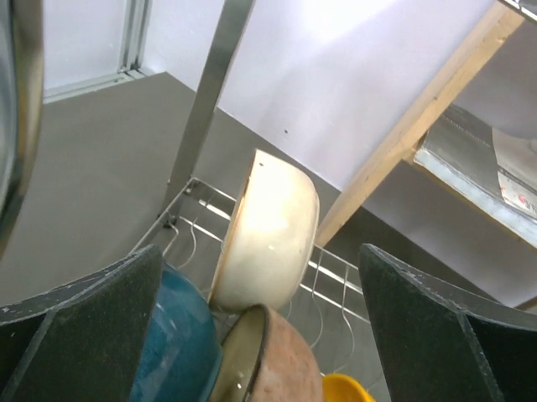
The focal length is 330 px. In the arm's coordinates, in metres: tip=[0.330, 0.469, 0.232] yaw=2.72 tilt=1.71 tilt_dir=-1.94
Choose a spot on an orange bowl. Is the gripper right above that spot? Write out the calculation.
Orange bowl: at (340, 387)
Going straight down, the gripper lands at: (208, 330)
Error right in the image ≈ 0.110 m
Error up in the image ≈ -0.009 m
Image right, in the arm's axes = (cos(yaw), sin(yaw)) = (cos(2.72), sin(2.72)) = (-0.912, 0.409)
Image up, in the arm's axes = (-sin(yaw), cos(yaw)) = (-0.409, -0.912)
Move = error right × image right + error up × image up = 0.110 × (-0.912, 0.409) + (-0.009) × (-0.409, -0.912) = (-0.097, 0.053) m
Goal = tip + move = (0.330, 0.469) + (-0.097, 0.053) = (0.233, 0.522) m
Distance to move = √((-0.097)² + 0.053²) = 0.111 m
Lined up (within 0.02 m)? 0.111 ≥ 0.02, so no
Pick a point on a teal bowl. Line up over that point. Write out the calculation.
Teal bowl: at (181, 353)
Going straight down, the gripper lands at: (208, 330)
Error right in the image ≈ -0.014 m
Error up in the image ≈ -0.020 m
Image right, in the arm's axes = (cos(yaw), sin(yaw)) = (cos(2.72), sin(2.72)) = (-0.912, 0.409)
Image up, in the arm's axes = (-sin(yaw), cos(yaw)) = (-0.409, -0.912)
Move = error right × image right + error up × image up = -0.014 × (-0.912, 0.409) + (-0.020) × (-0.409, -0.912) = (0.021, 0.013) m
Goal = tip + move = (0.330, 0.469) + (0.021, 0.013) = (0.351, 0.482) m
Distance to move = √(0.021² + 0.013²) = 0.025 m
Lined up to begin with (within 0.02 m)? 0.025 ≥ 0.02, so no
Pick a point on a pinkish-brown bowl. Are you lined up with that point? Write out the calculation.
Pinkish-brown bowl: at (269, 364)
Going straight down, the gripper lands at: (208, 330)
Error right in the image ≈ 0.028 m
Error up in the image ≈ -0.028 m
Image right, in the arm's axes = (cos(yaw), sin(yaw)) = (cos(2.72), sin(2.72)) = (-0.912, 0.409)
Image up, in the arm's axes = (-sin(yaw), cos(yaw)) = (-0.409, -0.912)
Move = error right × image right + error up × image up = 0.028 × (-0.912, 0.409) + (-0.028) × (-0.409, -0.912) = (-0.014, 0.037) m
Goal = tip + move = (0.330, 0.469) + (-0.014, 0.037) = (0.316, 0.506) m
Distance to move = √((-0.014)² + 0.037²) = 0.040 m
Lined up (within 0.02 m)? 0.040 ≥ 0.02, so no
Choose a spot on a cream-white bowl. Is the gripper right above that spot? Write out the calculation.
Cream-white bowl: at (267, 247)
Going straight down, the gripper lands at: (208, 330)
Error right in the image ≈ 0.027 m
Error up in the image ≈ 0.050 m
Image right, in the arm's axes = (cos(yaw), sin(yaw)) = (cos(2.72), sin(2.72)) = (-0.912, 0.409)
Image up, in the arm's axes = (-sin(yaw), cos(yaw)) = (-0.409, -0.912)
Move = error right × image right + error up × image up = 0.027 × (-0.912, 0.409) + 0.050 × (-0.409, -0.912) = (-0.045, -0.035) m
Goal = tip + move = (0.330, 0.469) + (-0.045, -0.035) = (0.285, 0.434) m
Distance to move = √((-0.045)² + (-0.035)²) = 0.057 m
Lined up (within 0.02 m)? 0.057 ≥ 0.02, so no
